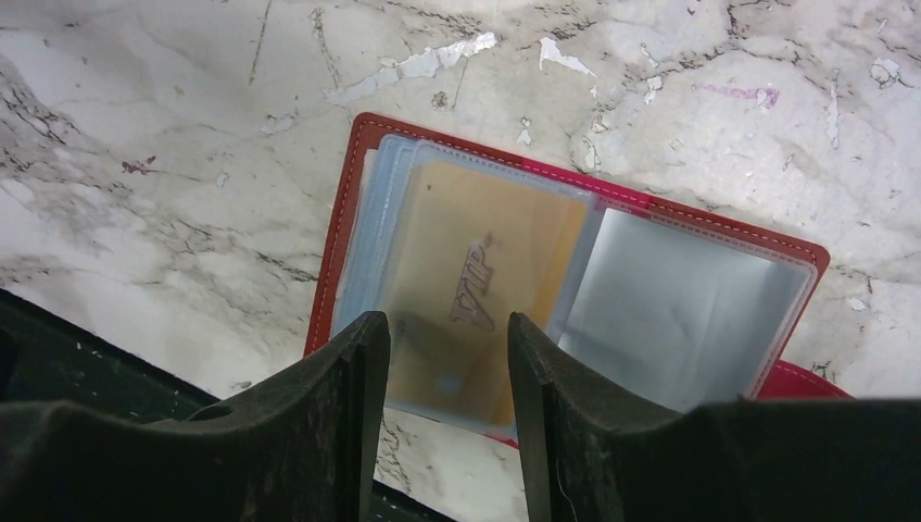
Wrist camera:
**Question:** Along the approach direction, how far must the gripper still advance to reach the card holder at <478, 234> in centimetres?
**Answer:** 2.5 cm or so.

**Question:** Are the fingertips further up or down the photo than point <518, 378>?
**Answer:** The fingertips are further up in the photo.

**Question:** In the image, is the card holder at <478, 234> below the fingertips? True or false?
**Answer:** False.

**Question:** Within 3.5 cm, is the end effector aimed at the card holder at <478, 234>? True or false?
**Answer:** true

